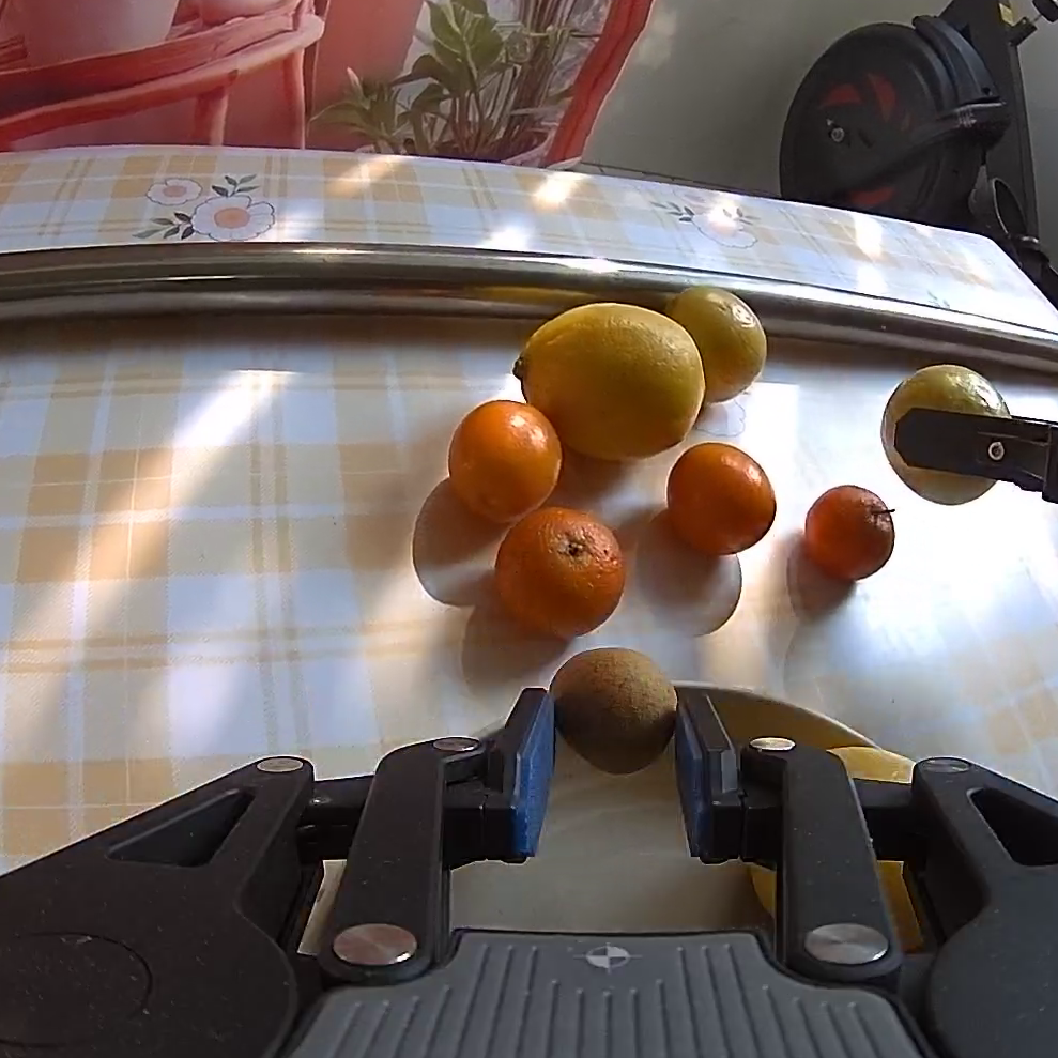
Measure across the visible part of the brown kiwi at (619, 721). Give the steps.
Real size ≈ 2.5 cm
Endpoints: (605, 647), (629, 773)
Size in pixels = √((629 − 605)² + (773 − 647)²) = 128 px
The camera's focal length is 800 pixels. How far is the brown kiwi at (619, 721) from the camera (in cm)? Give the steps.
Distance from the camera = focal length × real size ÷ size in pixels = 800 × 2.5 ÷ 128 = 15.6 cm
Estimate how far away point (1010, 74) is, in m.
0.94
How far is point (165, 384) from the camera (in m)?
0.25
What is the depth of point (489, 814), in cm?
9.9
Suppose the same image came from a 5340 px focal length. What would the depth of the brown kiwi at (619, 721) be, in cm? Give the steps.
Distance from the camera = focal length × real size ÷ size in pixels = 5340 × 2.5 ÷ 128 = 104.3 cm
